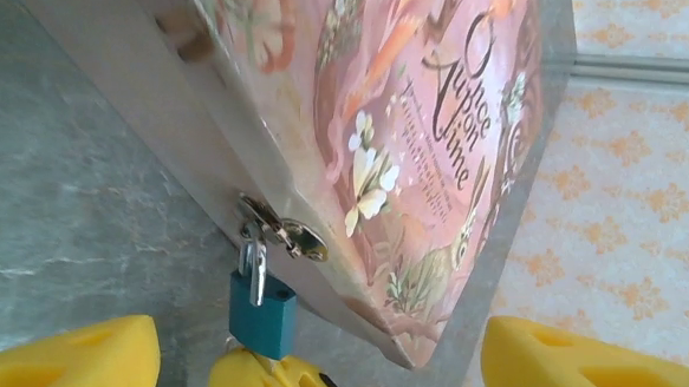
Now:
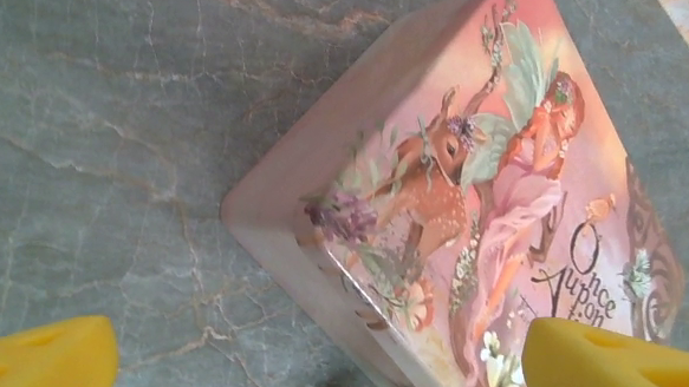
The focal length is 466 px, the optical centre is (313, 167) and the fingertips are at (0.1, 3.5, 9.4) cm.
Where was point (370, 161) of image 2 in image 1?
out of view
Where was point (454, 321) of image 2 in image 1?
[321, 79]
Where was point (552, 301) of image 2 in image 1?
[437, 98]
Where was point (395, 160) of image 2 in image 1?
out of view
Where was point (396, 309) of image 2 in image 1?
[231, 19]
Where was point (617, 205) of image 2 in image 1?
[515, 9]
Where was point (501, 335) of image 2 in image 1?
[377, 123]
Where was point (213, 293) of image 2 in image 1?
out of view
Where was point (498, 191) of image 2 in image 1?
out of view
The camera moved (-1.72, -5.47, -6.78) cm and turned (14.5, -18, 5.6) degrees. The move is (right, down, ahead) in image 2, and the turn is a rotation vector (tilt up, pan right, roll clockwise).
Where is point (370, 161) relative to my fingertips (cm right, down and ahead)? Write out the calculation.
In image 1: out of view, so can't triangulate
Estimated depth ≈ 15.9 cm
Right of the camera = (x − centre x) × depth / focal length = (370 − 313) × 15.9 / 466 = 1.9 cm
Down from the camera = (y − centre y) × depth / focal length = (161 − 167) × 15.9 / 466 = -0.2 cm
Offset = (right, down, depth) − fingertips = (1.9, -0.2, 15.9) − (0.1, 3.5, 9.4) = (1.8, -3.7, 6.5) cm
Between the fingers? no
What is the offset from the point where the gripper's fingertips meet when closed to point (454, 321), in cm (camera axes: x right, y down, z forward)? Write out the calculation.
In image 1: (321, 79)
Lens distortion: small
With the camera's turn undone = (321, 79) rotated by (-14.5, 18, -5.6) degrees = (469, 189)
Disparity in y = 189 − 321 = -132 px
Pixels from centre = 189 − 167 = 22 px
Depth = (focal length × move down − pixels from centre × move ahead) / disparity = (466 × (-5.47) − 22 × (-6.78)) / (-132) = (-2549.02 − (-149.16)) / (-132) = -2399.86 / (-132) = 18.2 cm
Right of the camera = (x − centre x) × depth / focal length = (454 − 313) × 18.2 / 466 = 5.5 cm
Down from the camera = (y − centre y) × depth / focal length = (321 − 167) × 18.2 / 466 = 6.0 cm
Offset = (right, down, depth) − fingertips = (5.5, 6.0, 18.2) − (0.1, 3.5, 9.4) = (5.4, 2.5, 8.8) cm
Between the fingers? no
